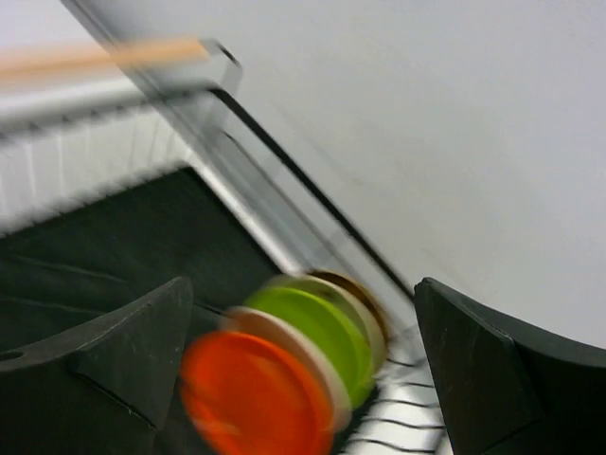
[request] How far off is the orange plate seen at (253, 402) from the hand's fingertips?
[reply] 0.250 m.
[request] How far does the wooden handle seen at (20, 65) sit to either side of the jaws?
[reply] Left by 0.205 m.
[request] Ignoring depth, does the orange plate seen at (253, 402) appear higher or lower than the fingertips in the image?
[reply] Lower.
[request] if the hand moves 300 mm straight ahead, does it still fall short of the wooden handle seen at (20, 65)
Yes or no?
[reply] No.
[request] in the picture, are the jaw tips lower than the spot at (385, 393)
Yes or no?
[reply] No.
